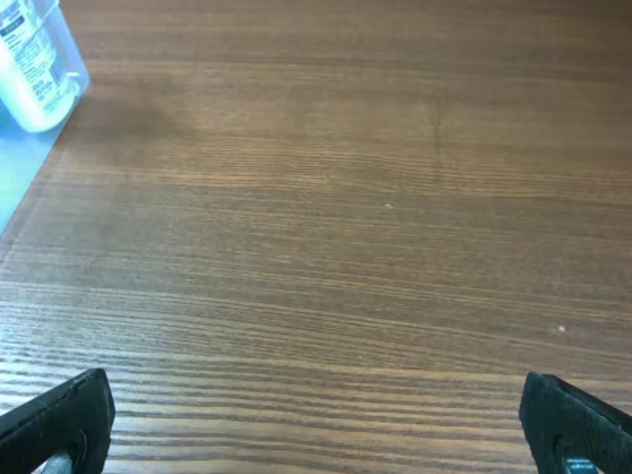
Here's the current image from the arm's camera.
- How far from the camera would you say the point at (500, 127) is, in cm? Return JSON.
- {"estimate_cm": 31.9}
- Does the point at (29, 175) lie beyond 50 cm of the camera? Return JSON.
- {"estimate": false}
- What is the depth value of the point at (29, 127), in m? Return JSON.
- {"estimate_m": 0.293}
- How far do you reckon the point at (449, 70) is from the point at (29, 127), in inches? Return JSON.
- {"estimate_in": 12.9}
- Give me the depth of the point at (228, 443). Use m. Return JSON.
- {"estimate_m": 0.193}
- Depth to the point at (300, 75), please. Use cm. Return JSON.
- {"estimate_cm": 36.7}
